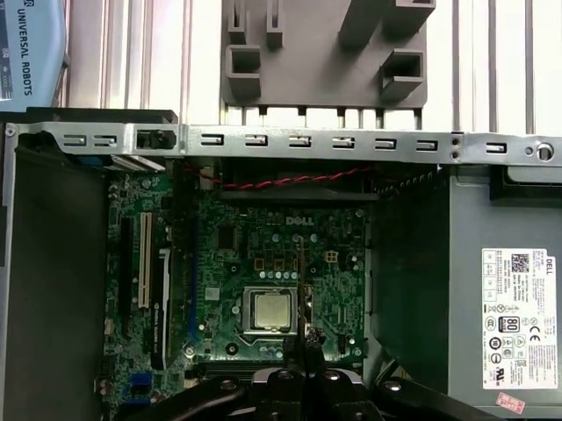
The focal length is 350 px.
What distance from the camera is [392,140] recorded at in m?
0.179

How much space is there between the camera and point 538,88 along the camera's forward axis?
359mm

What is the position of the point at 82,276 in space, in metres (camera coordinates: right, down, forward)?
(-0.165, 0.052, 0.285)

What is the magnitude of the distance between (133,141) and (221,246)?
0.168 m

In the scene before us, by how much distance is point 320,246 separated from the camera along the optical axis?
0.332 meters

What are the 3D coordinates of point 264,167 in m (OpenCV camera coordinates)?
(-0.009, -0.026, 0.191)

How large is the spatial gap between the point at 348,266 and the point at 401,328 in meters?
0.085

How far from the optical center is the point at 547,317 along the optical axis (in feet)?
0.630

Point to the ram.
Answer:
(300,281)

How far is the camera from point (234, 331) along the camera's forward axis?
0.325 m

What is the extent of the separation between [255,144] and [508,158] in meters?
0.134

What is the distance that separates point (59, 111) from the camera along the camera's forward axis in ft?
0.671

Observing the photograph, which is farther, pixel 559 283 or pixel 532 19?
pixel 532 19

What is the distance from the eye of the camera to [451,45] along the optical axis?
358 millimetres

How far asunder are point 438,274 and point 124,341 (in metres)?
0.279

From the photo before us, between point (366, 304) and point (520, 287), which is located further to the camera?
point (366, 304)

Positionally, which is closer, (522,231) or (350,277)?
(522,231)

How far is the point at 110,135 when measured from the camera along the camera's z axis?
17.3 centimetres
